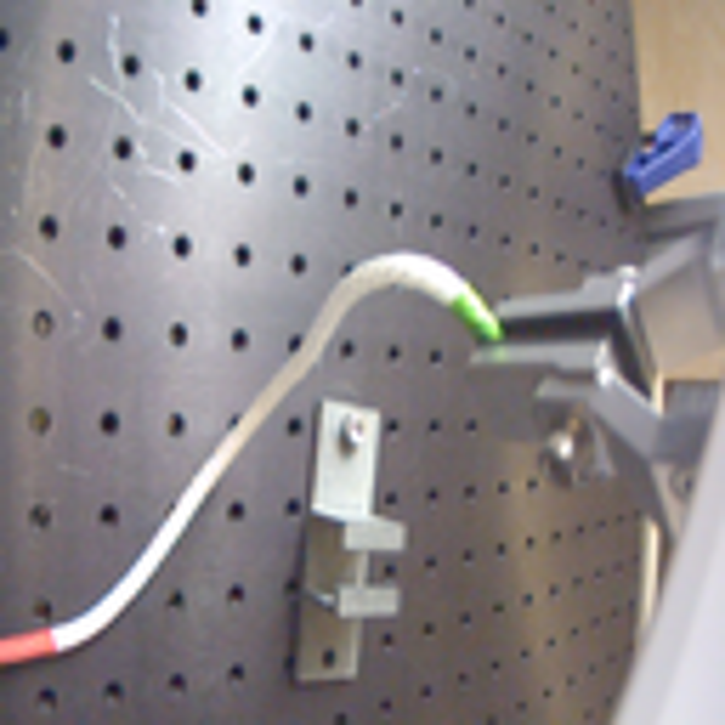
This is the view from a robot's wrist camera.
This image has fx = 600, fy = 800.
Depth to the fixture near (348, 540), please. Answer in centimeters.
Answer: Looks like 21.3 cm.
The fixture near (348, 540) to point (591, 523), how far? Answer in centimeters.
Answer: About 20.4 cm.
For point (478, 53) and point (161, 337), which is farther from the camera?
Answer: Point (478, 53), by depth.
Which is the far one, point (223, 53) or point (591, 523)?
Answer: Point (591, 523) is the farther one.
Along the viewing direction, how far away is point (433, 688)? Answer in centimeters.
Answer: About 27.4 cm from the camera.
Is point (76, 116) further back in the scene than point (518, 48)? Write 1 for yes and 0 for no.
Answer: 0
If you stretched a string from point (478, 53) straight to point (518, 48), how long would it be? Answer in centimeters.
Answer: The distance is about 3.6 cm.
